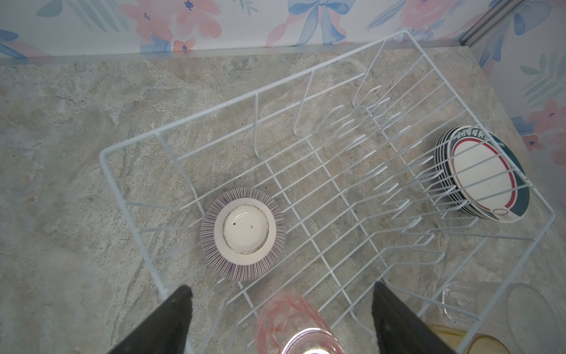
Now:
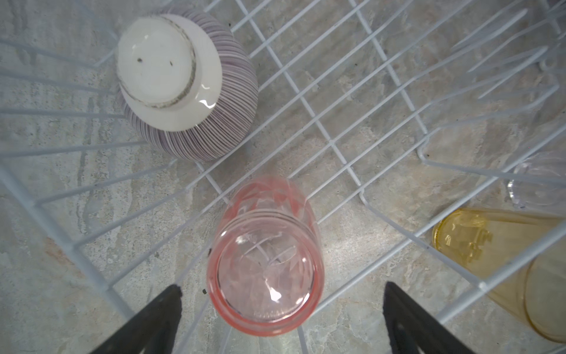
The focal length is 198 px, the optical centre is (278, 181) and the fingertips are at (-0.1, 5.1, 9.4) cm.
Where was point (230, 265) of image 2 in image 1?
out of view
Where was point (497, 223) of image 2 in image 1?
[441, 334]
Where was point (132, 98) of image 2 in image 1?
[228, 247]
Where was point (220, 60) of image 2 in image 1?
[276, 224]
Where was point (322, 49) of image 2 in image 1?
[323, 212]
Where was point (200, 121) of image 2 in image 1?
[260, 259]
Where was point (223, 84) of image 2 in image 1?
[275, 237]
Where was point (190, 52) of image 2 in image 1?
[266, 224]
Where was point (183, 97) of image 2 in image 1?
[259, 249]
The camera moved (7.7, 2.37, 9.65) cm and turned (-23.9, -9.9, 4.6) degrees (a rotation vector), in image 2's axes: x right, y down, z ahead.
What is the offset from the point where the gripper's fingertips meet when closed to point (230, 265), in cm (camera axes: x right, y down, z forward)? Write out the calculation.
Same point in image 1: out of view, so can't triangulate
Estimated depth ≈ 10.3 cm
Right of the camera ≈ -2.5 cm
Down from the camera ≈ 4.0 cm
Offset = (right, down, depth) - fingertips = (-2.5, 4.0, 10.3) - (-0.1, 5.1, 9.4) = (-2.4, -1.1, 0.9) cm
Would closing now pinch that exact spot? maybe
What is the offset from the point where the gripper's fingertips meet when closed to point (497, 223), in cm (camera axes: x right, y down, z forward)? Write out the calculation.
Same point in image 1: (441, 334)
Lens distortion: small, but non-square pixels can throw off triangulation
Estimated depth ≈ 17.0 cm
Right of the camera ≈ 18.8 cm
Down from the camera ≈ 3.3 cm
Offset = (right, down, depth) - fingertips = (18.8, 3.3, 17.0) - (-0.1, 5.1, 9.4) = (18.9, -1.8, 7.6) cm
Would closing now pinch that exact spot? no
